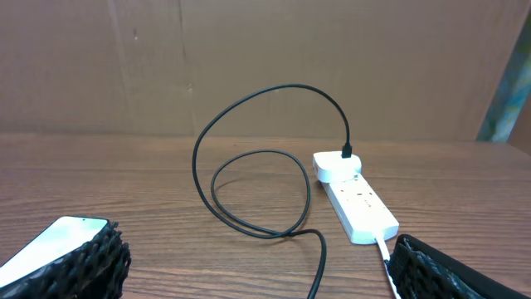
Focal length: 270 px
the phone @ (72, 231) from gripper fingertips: 356 millimetres
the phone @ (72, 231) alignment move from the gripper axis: 246 millimetres to the left; 168 millimetres down
